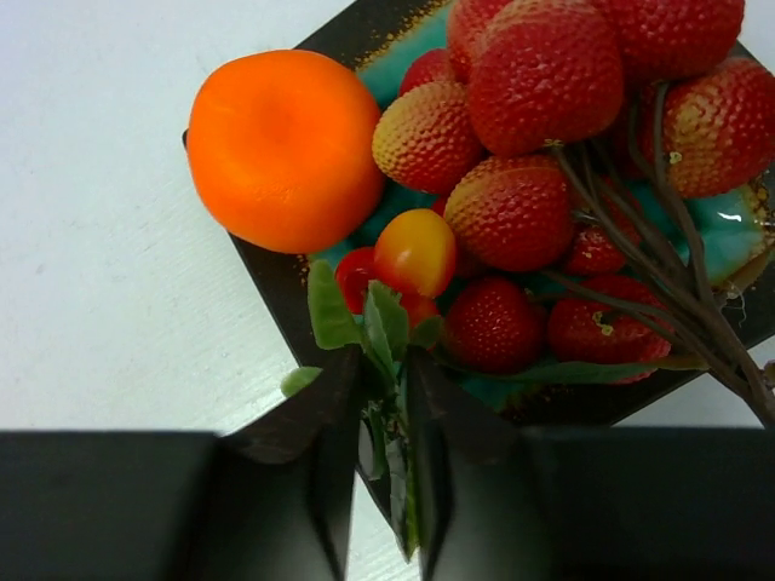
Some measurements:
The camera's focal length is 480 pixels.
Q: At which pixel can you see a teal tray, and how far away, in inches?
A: (276, 289), 8in
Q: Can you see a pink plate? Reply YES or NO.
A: NO
